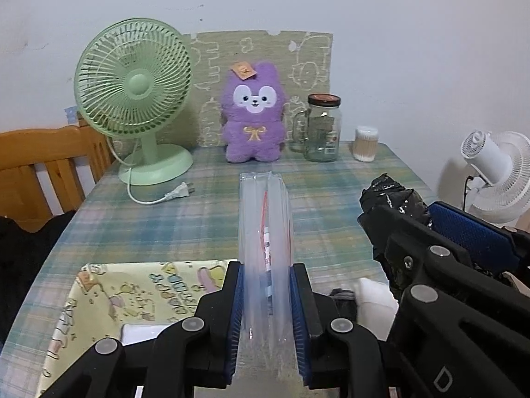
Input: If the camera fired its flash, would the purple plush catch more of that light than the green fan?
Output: no
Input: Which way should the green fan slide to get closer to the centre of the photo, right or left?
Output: right
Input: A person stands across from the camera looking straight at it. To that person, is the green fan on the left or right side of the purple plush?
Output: right
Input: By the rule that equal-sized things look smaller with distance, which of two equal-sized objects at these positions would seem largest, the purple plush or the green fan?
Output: the green fan
